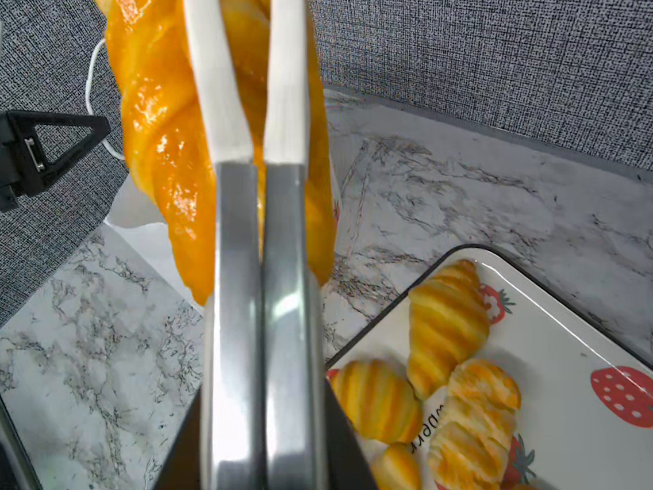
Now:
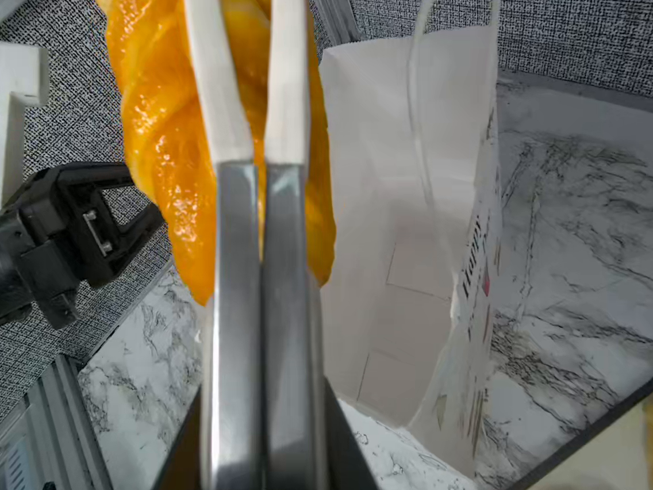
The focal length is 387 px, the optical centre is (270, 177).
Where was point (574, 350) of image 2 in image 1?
[379, 272]
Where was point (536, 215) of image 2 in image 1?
[365, 189]
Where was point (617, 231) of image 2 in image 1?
[411, 196]
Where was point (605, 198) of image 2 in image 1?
[407, 175]
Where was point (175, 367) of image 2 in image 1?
[82, 326]
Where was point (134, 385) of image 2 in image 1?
[42, 346]
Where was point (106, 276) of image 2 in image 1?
[38, 188]
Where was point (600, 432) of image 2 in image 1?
[385, 315]
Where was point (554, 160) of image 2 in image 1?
[380, 152]
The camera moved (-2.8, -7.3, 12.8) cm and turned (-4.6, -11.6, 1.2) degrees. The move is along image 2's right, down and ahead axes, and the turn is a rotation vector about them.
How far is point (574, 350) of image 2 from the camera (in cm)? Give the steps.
Same point in image 1: (379, 272)
Lens distortion: small, but non-square pixels can throw off triangulation
Estimated depth ≈ 34.5 cm
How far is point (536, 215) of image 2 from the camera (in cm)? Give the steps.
Same point in image 1: (365, 189)
Lens distortion: small
Corrected for the turn = (365, 189) rotated by (4.6, 11.6, -1.2) degrees = (454, 155)
Disparity in x = 454 - 536 = -82 px
Pixels from centre = 454 - 270 = 184 px
Depth = (focal length × move right - pixels from centre × move ahead) / disparity = (387 × (-2.8) - 184 × 12.8) / (-82) = (-1083.6 - 2355.2) / (-82) = -3438.8 / (-82) = 41.9 cm
